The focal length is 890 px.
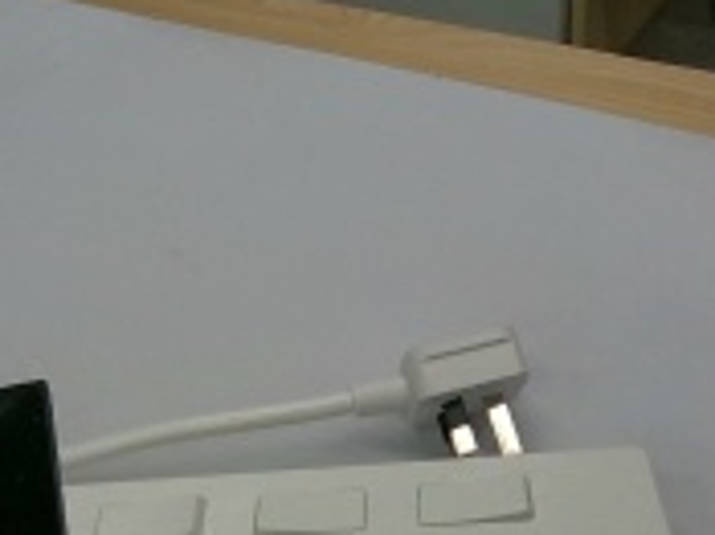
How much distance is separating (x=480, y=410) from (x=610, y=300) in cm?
7.9

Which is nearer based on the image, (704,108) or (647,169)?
(647,169)

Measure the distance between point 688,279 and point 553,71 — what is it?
20.9 centimetres

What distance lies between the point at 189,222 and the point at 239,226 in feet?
0.076

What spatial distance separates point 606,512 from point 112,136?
32.2 centimetres

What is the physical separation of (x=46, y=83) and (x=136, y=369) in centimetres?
25.3

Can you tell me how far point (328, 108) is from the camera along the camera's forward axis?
0.452 metres

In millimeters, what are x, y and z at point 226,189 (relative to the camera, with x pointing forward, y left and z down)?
(405, 58, -34)

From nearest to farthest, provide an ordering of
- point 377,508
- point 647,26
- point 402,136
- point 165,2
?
point 377,508, point 402,136, point 165,2, point 647,26

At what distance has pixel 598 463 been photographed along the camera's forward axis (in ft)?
0.773

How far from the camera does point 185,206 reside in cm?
39.9

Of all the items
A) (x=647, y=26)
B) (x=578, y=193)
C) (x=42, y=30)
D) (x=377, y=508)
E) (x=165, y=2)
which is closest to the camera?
(x=377, y=508)

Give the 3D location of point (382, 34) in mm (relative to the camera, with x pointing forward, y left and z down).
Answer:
(560, -16, -142)

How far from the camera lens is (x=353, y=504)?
0.233 metres

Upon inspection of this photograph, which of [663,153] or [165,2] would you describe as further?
[165,2]

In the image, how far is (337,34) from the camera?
566mm

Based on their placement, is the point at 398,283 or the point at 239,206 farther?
the point at 239,206

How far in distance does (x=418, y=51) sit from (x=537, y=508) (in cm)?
36.5

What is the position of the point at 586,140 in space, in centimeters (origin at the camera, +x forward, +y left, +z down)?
(40.6, -10.4, -5.7)

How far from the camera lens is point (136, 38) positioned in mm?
544

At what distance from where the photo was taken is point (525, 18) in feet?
5.105

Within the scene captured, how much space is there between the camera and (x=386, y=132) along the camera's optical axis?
0.428 meters

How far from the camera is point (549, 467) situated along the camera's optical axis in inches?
9.32
